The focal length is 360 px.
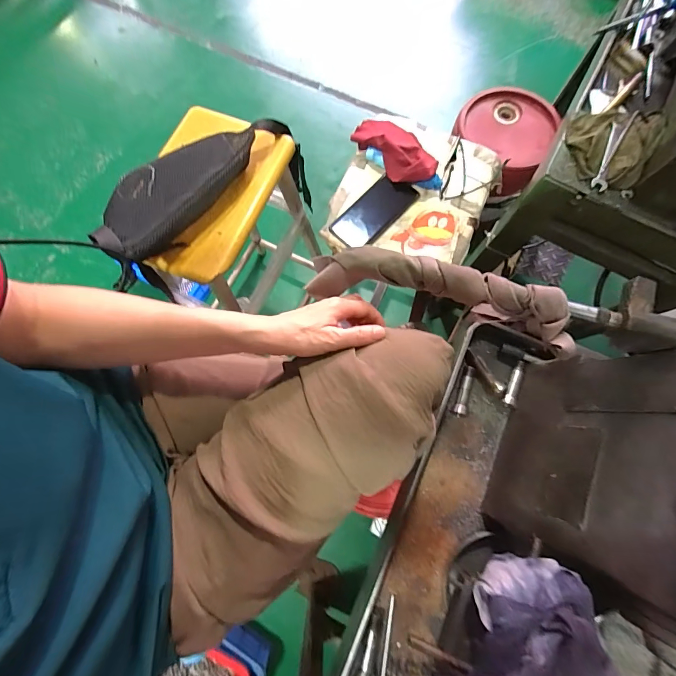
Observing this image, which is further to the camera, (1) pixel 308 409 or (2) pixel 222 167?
(2) pixel 222 167

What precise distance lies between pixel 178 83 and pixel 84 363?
173.4 cm

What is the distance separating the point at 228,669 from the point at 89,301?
3.493ft

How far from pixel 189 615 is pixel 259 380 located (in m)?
0.211

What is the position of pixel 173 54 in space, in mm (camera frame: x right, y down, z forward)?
(-769, -1325, 1632)

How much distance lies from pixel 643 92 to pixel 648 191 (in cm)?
28.9

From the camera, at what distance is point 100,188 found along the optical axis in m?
1.460

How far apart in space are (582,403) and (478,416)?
15.7 centimetres

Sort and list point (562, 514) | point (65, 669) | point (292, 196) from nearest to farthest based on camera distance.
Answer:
point (65, 669) → point (562, 514) → point (292, 196)

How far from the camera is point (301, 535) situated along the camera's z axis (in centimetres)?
31.9

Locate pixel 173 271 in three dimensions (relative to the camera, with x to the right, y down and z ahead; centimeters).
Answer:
(-27.0, -10.9, 58.3)

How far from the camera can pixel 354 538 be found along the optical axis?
108.2cm

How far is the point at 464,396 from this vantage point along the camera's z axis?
55.2 cm

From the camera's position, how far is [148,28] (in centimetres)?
172.7

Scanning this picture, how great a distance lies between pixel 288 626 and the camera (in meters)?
1.097

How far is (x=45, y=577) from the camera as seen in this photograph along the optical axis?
197 millimetres

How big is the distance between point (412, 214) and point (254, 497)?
1.722 feet

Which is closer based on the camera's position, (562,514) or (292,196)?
(562,514)

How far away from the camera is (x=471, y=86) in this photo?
6.066ft

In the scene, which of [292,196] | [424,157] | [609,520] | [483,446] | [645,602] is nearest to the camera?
[645,602]

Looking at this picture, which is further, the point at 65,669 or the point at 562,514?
the point at 562,514

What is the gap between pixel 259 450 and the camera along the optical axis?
0.328 meters

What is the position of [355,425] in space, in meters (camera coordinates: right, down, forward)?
(0.014, 0.075, 0.315)
